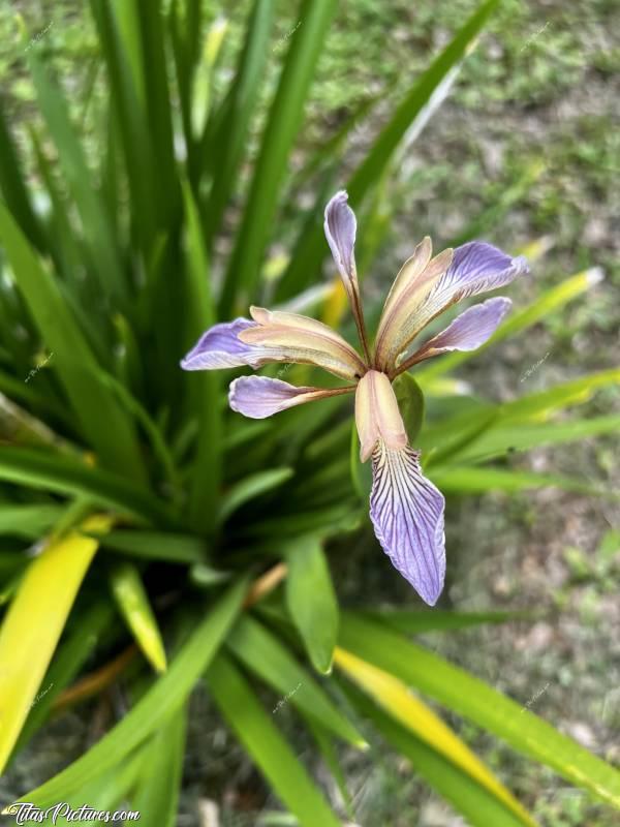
Q1. Checking: how far is the green leaf at (202, 380) from the point at (474, 262)? Use a full sentence.
A1. Going straight from the green leaf at (202, 380) to the point at (474, 262) covers 150 mm.

Q2. Identify the one closer to the camera: the green leaf at (202, 380) or the point at (230, 545). Use a full sentence.
A2. Of the green leaf at (202, 380) and the point at (230, 545), the one in front from the camera's view is the green leaf at (202, 380).

Q3. Give me the range from the camera to the point at (484, 268). Use a full sentence.
A3. The z-distance from the camera to the point at (484, 268) is 276 mm.

Q4. Estimate the distance between the camera and the point at (474, 262). Use a full sentence.
A4. The point at (474, 262) has a depth from the camera of 278 mm.

Q5. If you measured straight from the point at (230, 545) to the point at (399, 530) with a ruler, what would you get? Use a full sentence.
A5. The straight-line distance between the point at (230, 545) and the point at (399, 530) is 217 mm.

Q6. How far off is the point at (399, 530) from whoever took this picture? Use a full sentence.
A6. From the look of it, the point at (399, 530) is 260 mm from the camera.

